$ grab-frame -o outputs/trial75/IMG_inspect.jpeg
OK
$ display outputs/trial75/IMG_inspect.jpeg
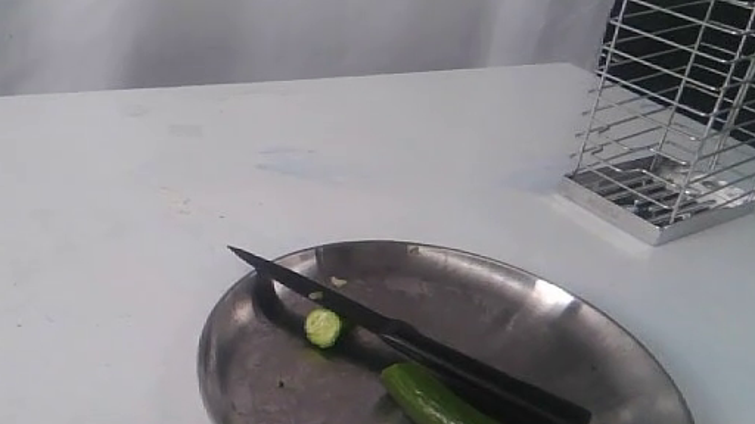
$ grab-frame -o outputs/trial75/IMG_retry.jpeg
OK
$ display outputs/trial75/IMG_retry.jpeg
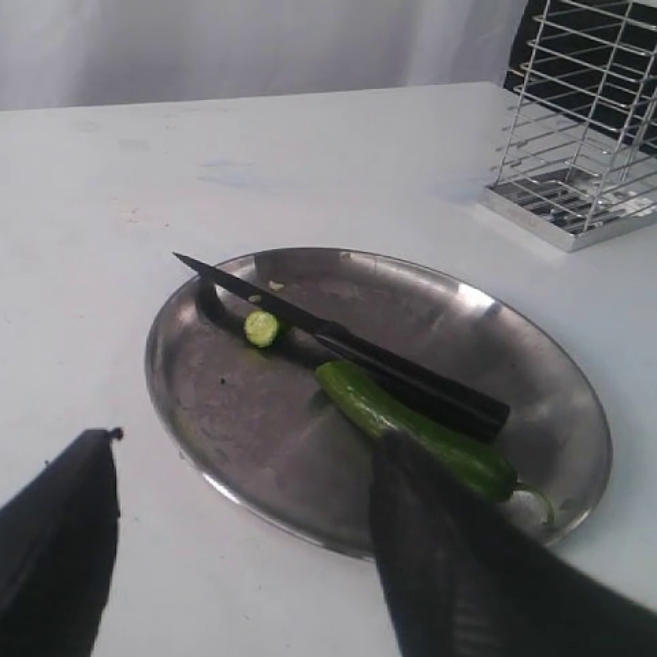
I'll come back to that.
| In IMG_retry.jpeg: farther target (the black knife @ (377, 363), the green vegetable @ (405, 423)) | the black knife |
